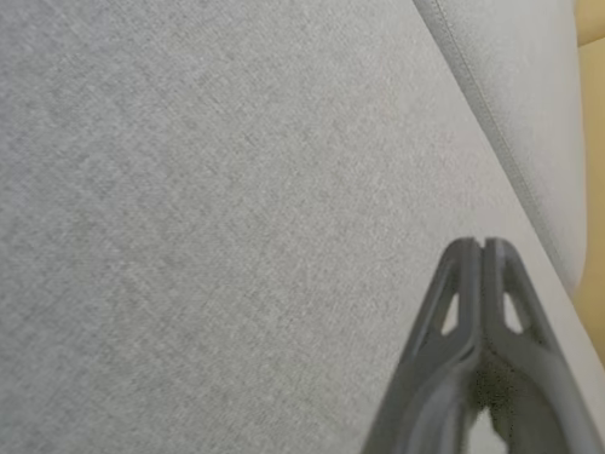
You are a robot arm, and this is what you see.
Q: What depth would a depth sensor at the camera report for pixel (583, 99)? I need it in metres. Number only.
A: 1.307
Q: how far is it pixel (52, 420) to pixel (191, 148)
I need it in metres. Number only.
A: 0.087
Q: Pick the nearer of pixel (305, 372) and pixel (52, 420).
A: pixel (52, 420)
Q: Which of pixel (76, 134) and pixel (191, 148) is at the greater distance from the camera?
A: pixel (191, 148)
